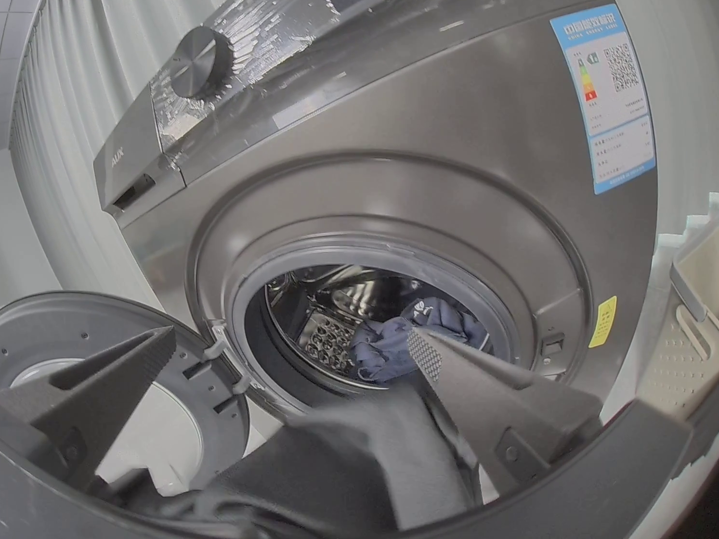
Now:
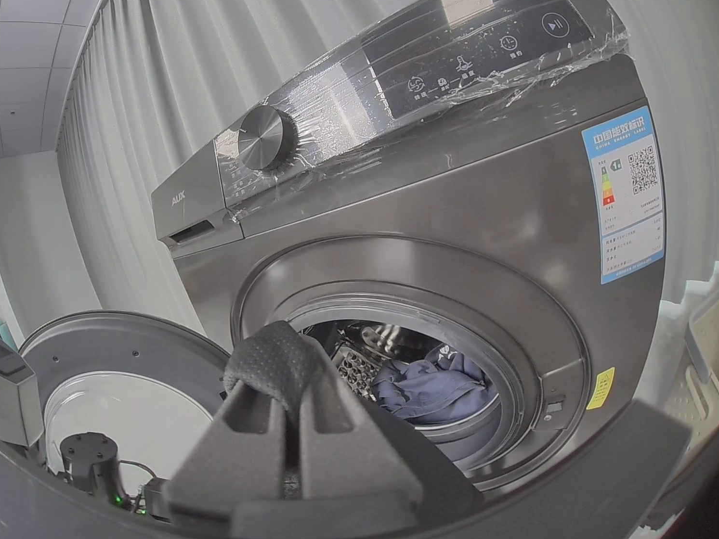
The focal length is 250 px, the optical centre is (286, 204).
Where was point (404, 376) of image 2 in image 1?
[381, 335]
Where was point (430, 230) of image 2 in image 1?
[393, 140]
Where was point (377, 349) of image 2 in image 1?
[350, 312]
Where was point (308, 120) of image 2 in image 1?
[245, 37]
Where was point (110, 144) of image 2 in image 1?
[61, 132]
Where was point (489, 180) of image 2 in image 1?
[454, 74]
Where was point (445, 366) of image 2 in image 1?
[422, 322]
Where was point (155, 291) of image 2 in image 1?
[122, 281]
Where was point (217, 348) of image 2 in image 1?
[174, 322]
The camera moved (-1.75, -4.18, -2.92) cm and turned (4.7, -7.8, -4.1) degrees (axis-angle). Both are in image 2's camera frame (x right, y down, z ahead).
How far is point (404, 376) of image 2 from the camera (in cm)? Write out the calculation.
In image 1: (381, 335)
Lens distortion: too large to triangulate
Estimated depth ≈ 41.0 cm
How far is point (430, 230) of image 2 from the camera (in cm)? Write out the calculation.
In image 1: (393, 140)
Lens distortion: too large to triangulate
Estimated depth ≈ 16.9 cm
